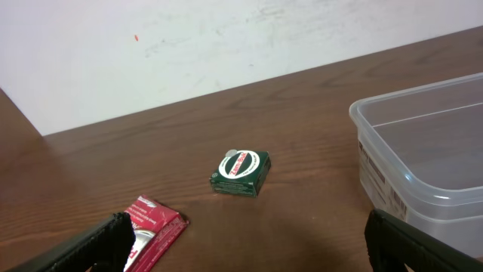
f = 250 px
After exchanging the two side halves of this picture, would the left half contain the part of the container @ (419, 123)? yes
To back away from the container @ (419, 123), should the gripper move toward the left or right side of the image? left
